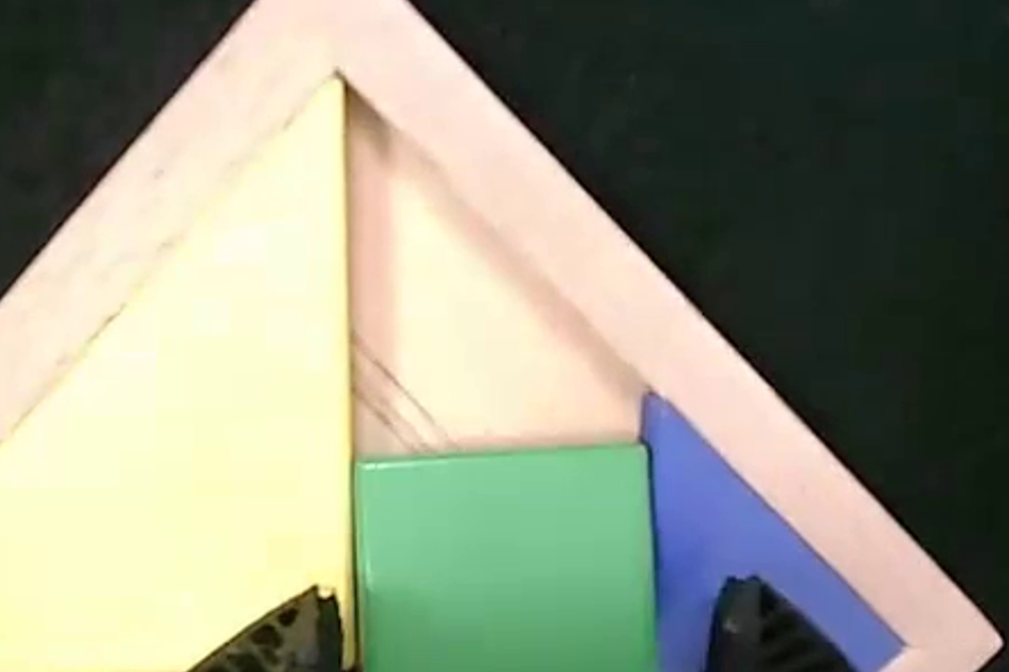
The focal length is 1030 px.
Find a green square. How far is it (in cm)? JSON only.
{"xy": [505, 566], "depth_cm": 12.5}
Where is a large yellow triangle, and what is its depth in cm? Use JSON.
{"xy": [167, 498], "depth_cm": 12.3}
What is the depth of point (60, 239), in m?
0.114
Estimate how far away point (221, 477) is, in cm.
12.2
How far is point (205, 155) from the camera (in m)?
0.112
